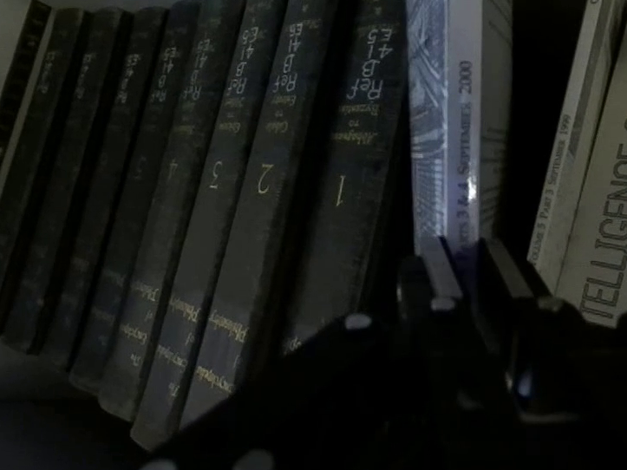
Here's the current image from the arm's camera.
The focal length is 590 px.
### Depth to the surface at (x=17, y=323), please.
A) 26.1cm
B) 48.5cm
B

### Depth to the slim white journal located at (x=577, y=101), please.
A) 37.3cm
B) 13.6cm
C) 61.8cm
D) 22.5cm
D

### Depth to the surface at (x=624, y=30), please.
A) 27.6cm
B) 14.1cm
A

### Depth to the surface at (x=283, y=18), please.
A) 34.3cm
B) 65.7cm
A

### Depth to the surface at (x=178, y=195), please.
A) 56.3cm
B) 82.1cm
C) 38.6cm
C

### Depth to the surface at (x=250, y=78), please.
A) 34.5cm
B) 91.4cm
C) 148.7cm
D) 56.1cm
A

